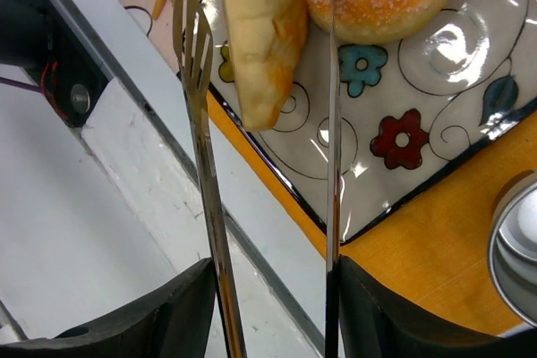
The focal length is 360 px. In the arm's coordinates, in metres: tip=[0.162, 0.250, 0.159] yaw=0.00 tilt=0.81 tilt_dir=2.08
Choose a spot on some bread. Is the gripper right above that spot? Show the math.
Bread: pixel (267, 30)
Going straight down, the gripper lands at: (357, 215)
Error right in the picture: about -0.032 m
Error up in the picture: about 0.110 m
Picture right, in the arm's axes = (cos(yaw), sin(yaw)) = (cos(0.00), sin(0.00)) = (1.000, 0.000)
Picture up, in the arm's axes = (-sin(yaw), cos(yaw)) = (0.000, 1.000)
Move = error right * picture right + error up * picture up = -0.032 * (1.000, 0.000) + 0.110 * (0.000, 1.000) = (-0.032, 0.110) m
Goal = tip + move = (0.162, 0.250) + (-0.032, 0.110) = (0.130, 0.360) m
Distance to move = sqrt((-0.032)^2 + 0.110^2) = 0.115 m
Lined up (within 0.02 m)? 0.115 >= 0.02, so no
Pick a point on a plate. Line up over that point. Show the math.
Plate: pixel (428, 98)
Going straight down, the gripper lands at: (357, 215)
Error right in the picture: about 0.043 m
Error up in the picture: about 0.078 m
Picture right, in the arm's axes = (cos(yaw), sin(yaw)) = (cos(0.00), sin(0.00)) = (1.000, 0.000)
Picture up, in the arm's axes = (-sin(yaw), cos(yaw)) = (0.000, 1.000)
Move = error right * picture right + error up * picture up = 0.043 * (1.000, 0.000) + 0.078 * (0.000, 1.000) = (0.043, 0.078) m
Goal = tip + move = (0.162, 0.250) + (0.043, 0.078) = (0.205, 0.328) m
Distance to move = sqrt(0.043^2 + 0.078^2) = 0.089 m
Lined up to begin with (within 0.02 m)? 0.089 >= 0.02, so no
